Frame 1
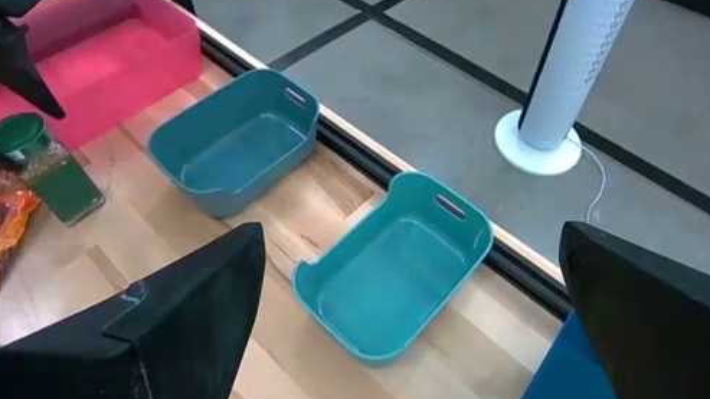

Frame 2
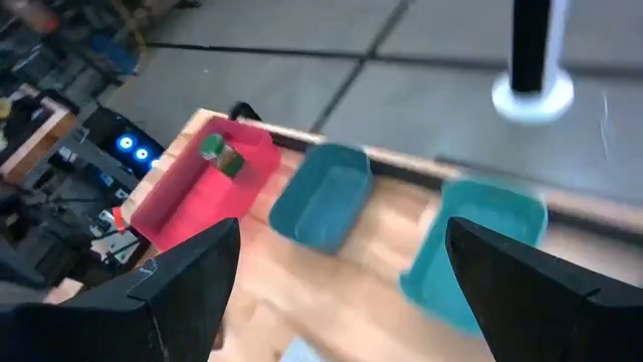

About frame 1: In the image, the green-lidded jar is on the left.
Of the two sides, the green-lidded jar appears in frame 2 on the left.
